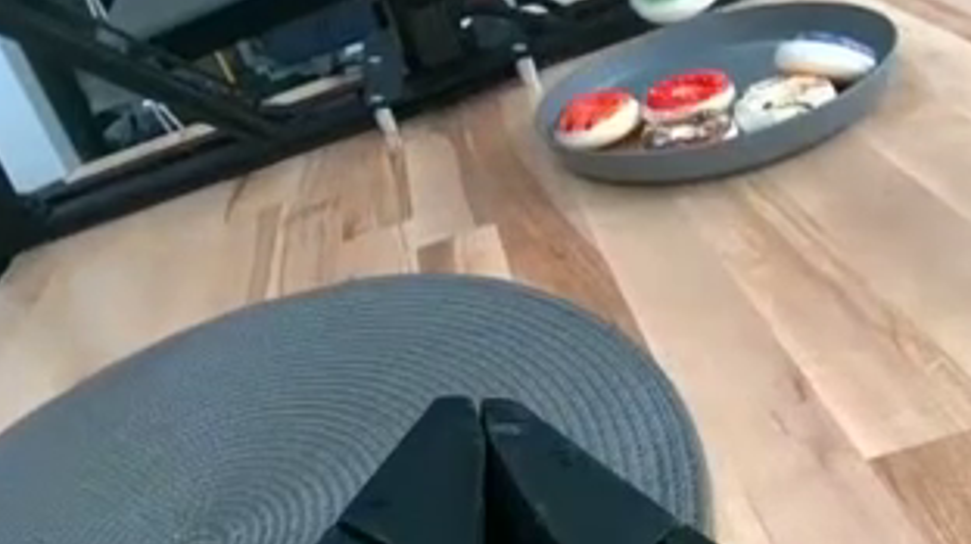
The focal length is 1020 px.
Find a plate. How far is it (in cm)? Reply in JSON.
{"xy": [723, 41], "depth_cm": 62.5}
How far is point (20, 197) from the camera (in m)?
0.78
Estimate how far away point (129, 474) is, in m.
0.43
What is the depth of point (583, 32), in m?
0.73
